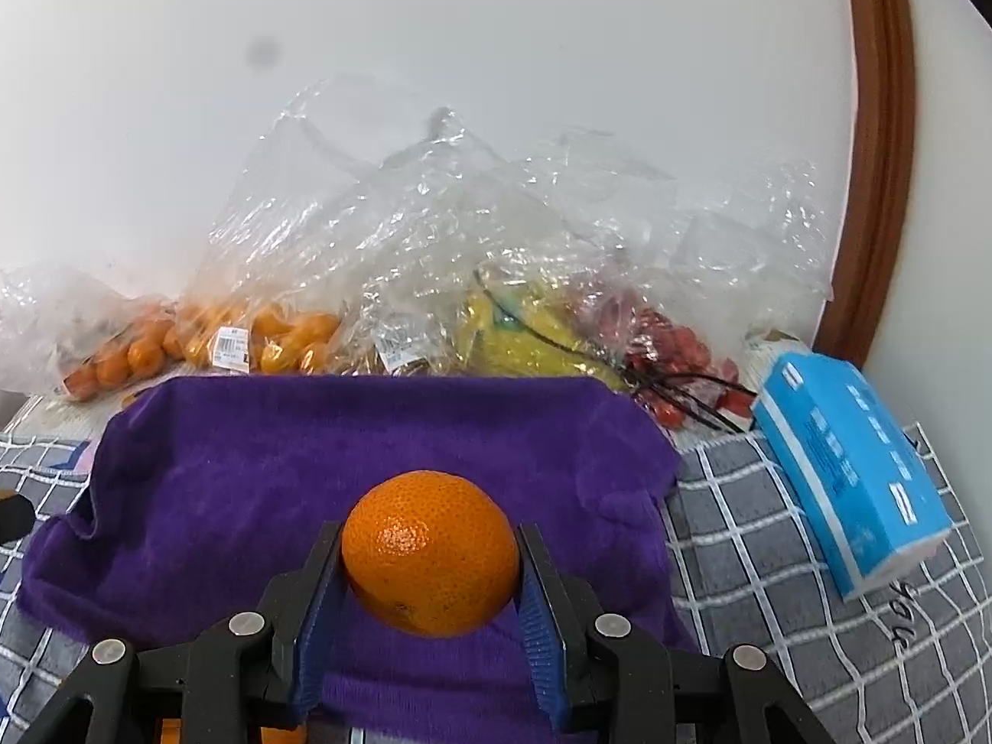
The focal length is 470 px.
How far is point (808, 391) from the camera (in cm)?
21.8
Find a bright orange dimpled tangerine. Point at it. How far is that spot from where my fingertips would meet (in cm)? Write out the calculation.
Where the fingertips would meet: at (432, 546), depth ~ 12.9 cm
Bright orange dimpled tangerine: at (427, 545), depth ~ 9.5 cm
Forward = object depth - fingertip depth = 9.5 - 12.9 = -3.4 cm
Right of the fingertips ~ -0.1 cm
Down from the fingertips ~ -1.0 cm
Distance = sqrt(forward**2 + right**2 + down**2) = sqrt((-3.4)**2 + (-0.1)**2 + (-1.0)**2) = 3.5 cm
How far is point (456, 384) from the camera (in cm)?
30.8
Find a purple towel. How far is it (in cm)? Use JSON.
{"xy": [214, 483], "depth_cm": 29.3}
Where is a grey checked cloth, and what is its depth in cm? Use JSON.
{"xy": [754, 573], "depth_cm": 20.1}
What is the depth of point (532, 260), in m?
0.314
